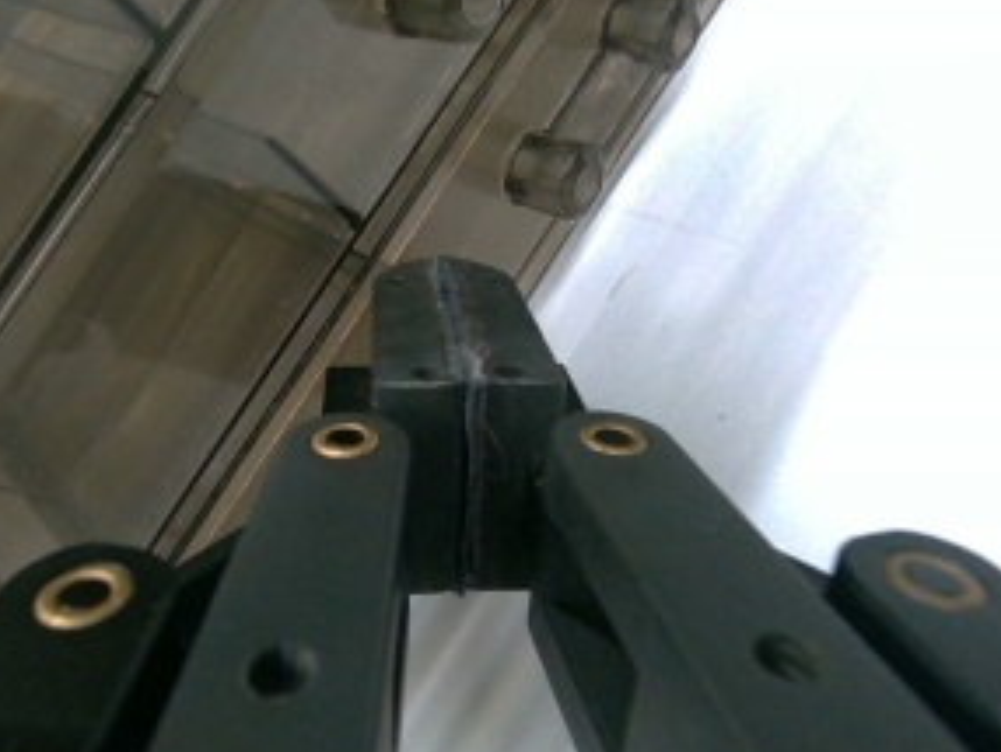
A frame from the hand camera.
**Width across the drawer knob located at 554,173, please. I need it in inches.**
0.5 in

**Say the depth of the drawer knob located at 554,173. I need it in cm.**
10.4 cm

